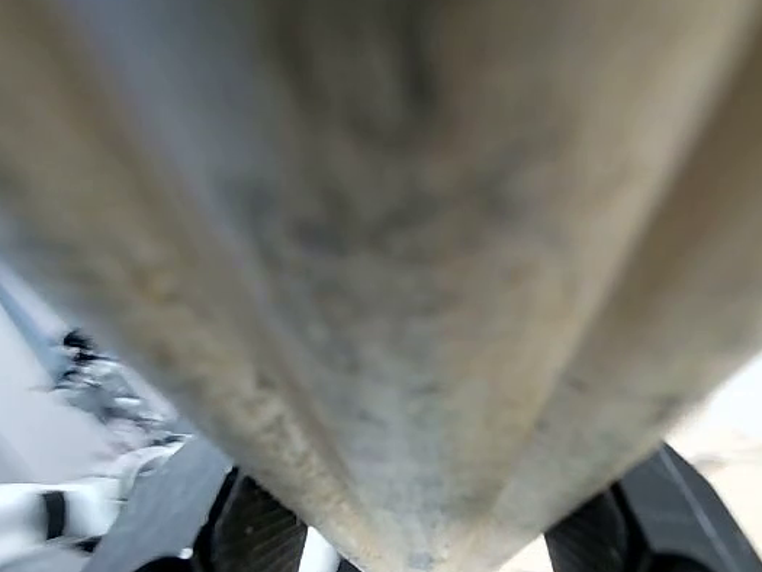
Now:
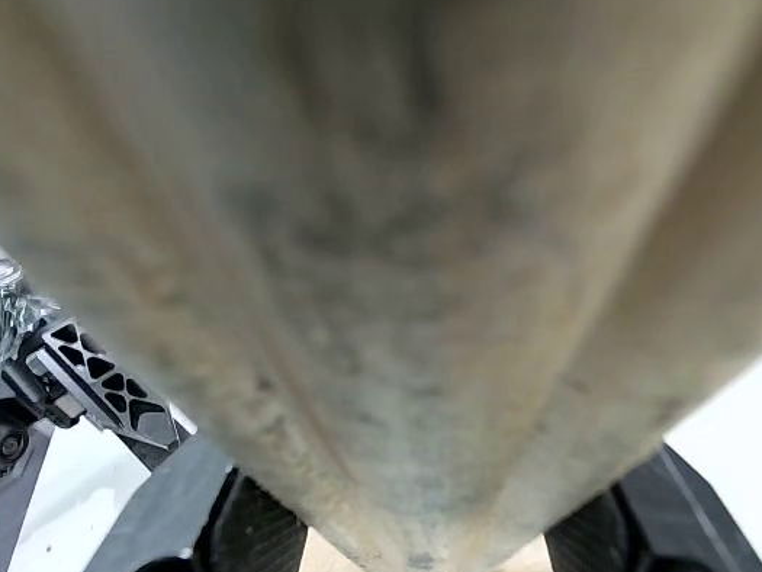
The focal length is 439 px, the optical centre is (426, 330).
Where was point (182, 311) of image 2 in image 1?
on the gripper
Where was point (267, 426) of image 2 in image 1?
on the gripper
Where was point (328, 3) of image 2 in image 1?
on the gripper
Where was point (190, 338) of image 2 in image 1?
on the gripper
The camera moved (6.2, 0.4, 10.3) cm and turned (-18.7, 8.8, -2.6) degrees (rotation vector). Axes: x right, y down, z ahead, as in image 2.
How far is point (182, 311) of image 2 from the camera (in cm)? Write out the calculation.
Match in image 1: it moves with the camera, so can't triangulate
Depth by eye ~ 4.4 cm
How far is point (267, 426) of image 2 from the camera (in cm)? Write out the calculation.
Match in image 1: it moves with the camera, so can't triangulate
Depth by eye ~ 5.6 cm
